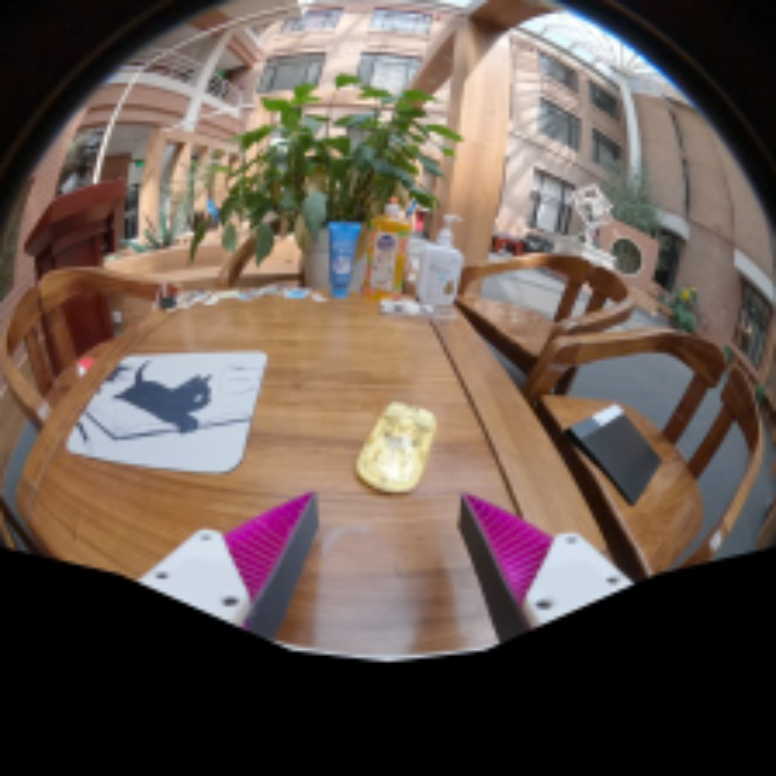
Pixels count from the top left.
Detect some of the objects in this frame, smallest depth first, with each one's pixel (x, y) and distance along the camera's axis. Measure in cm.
1. yellow soap dish: [393, 455]; 25.8 cm
2. gray cat mat: [192, 410]; 27.7 cm
3. orange liquid bottle: [386, 233]; 53.8 cm
4. blue tube: [341, 233]; 54.5 cm
5. black folder: [607, 438]; 56.2 cm
6. white pump bottle: [441, 268]; 58.4 cm
7. green potted plant: [303, 171]; 77.8 cm
8. wooden chair: [521, 334]; 104.4 cm

